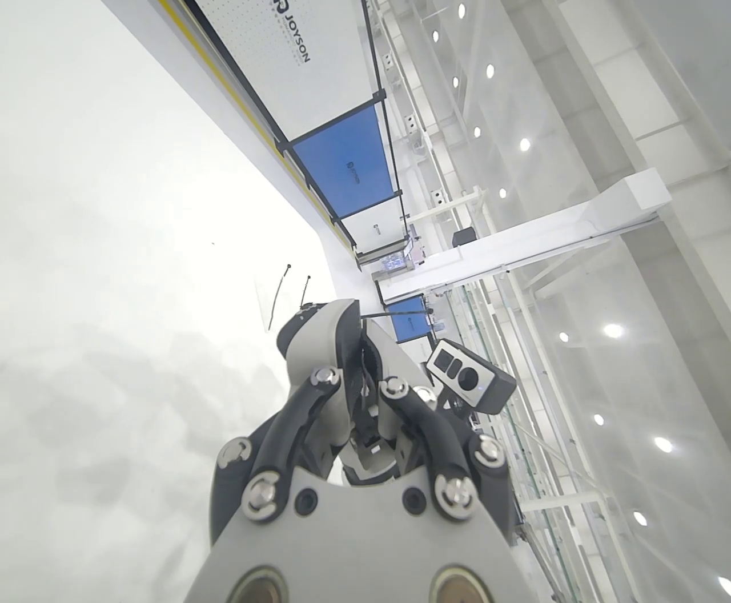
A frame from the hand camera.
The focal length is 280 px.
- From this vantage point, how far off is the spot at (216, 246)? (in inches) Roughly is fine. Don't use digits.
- twelve inches
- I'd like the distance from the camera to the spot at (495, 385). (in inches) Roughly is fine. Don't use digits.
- seven inches
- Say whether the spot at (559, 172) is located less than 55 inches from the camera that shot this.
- no
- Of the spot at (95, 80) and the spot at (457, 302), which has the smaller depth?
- the spot at (95, 80)
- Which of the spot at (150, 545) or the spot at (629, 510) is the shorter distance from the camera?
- the spot at (150, 545)
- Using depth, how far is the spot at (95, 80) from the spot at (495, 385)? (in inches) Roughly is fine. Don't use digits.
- sixteen inches
